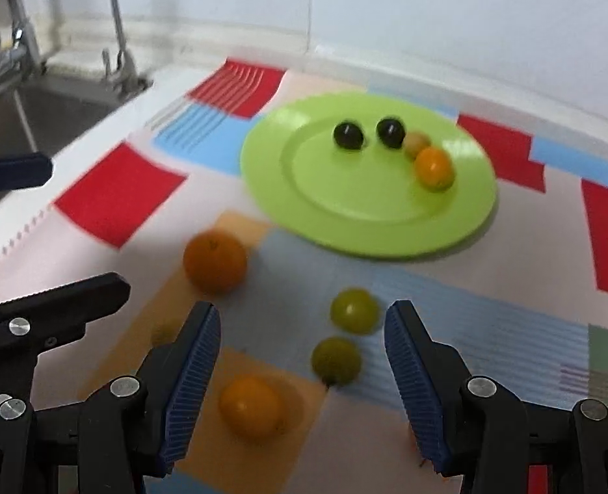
nearer to lens (the surface at (584, 42) / the surface at (315, 353)): The surface at (315, 353)
deeper object, the green plate at (297, 204) vs the surface at (177, 489): The green plate at (297, 204)
viewer distance to the surface at (61, 180): 13 inches
the surface at (272, 183) observed depth: 12 inches
foreground pick, the surface at (246, 163) vs the surface at (298, 354): The surface at (298, 354)
